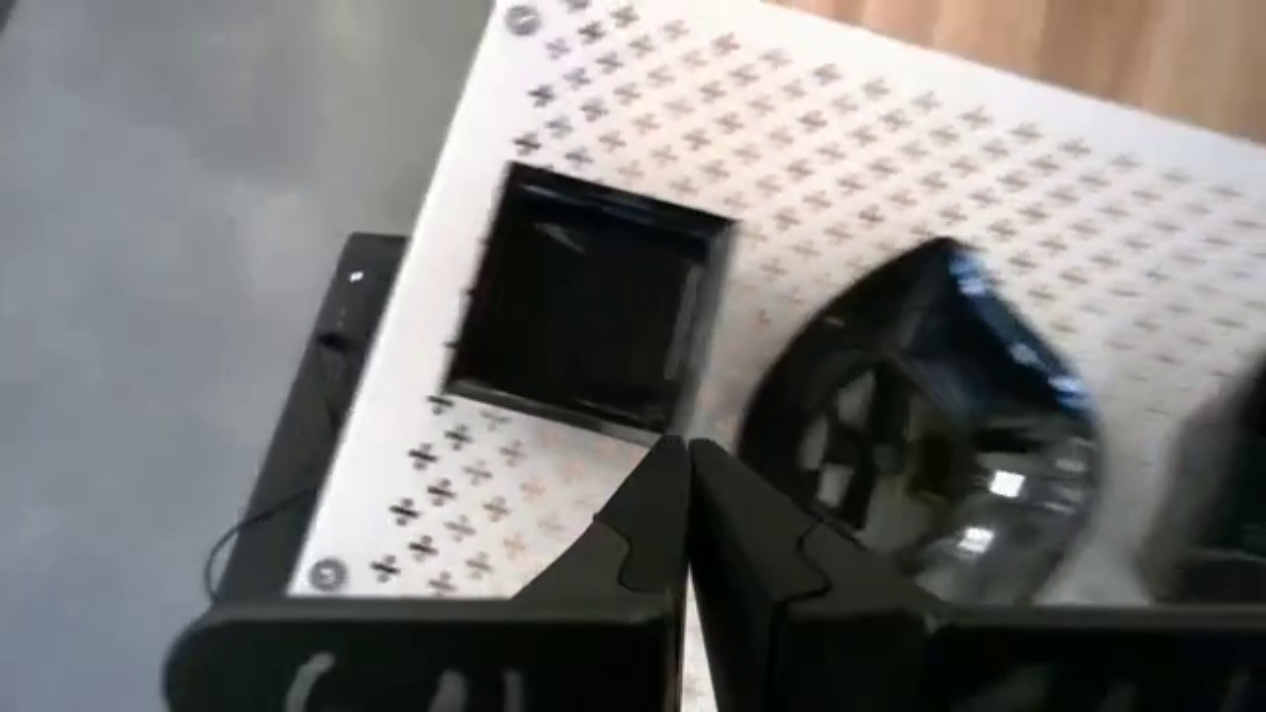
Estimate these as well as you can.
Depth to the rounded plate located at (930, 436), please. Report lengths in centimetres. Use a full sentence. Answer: The rounded plate located at (930, 436) lies at roughly 16 centimetres from the camera.
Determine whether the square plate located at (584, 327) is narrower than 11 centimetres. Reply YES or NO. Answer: YES.
